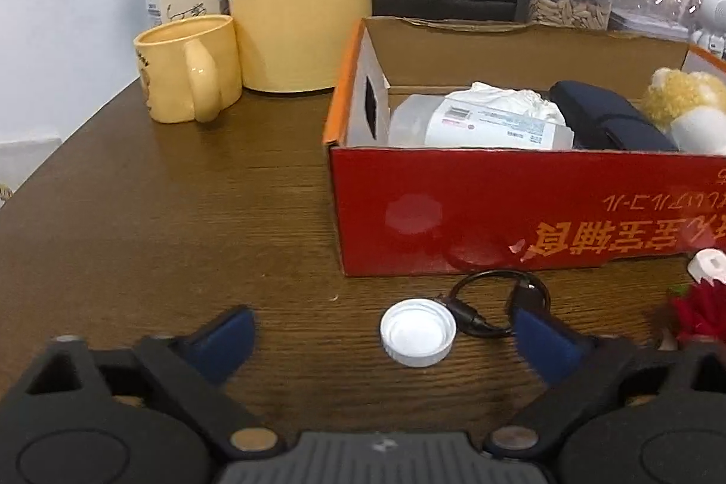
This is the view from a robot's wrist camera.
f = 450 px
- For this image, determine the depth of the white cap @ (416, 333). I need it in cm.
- 17.4cm
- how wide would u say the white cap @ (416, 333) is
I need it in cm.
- 3.1cm
